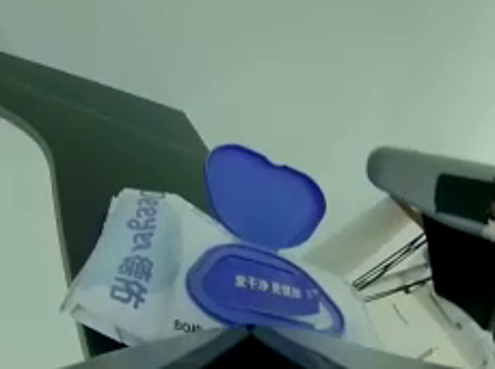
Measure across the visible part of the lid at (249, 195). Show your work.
Physical size ≈ 9.9 cm
Edge pixels: (206, 176), (316, 225)
Size in the image = √((316 − 206)² + (225 − 176)²) = 120 px
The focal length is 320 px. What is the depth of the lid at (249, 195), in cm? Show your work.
Distance = focal length × physical size / size in the image = 320 × 9.9 / 120 = 26.4 cm
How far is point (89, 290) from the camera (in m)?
0.136
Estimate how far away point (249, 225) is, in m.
0.239
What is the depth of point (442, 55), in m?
0.665
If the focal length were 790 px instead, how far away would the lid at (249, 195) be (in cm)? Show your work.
Distance = focal length × physical size / size in the image = 790 × 9.9 / 120 = 65.2 cm
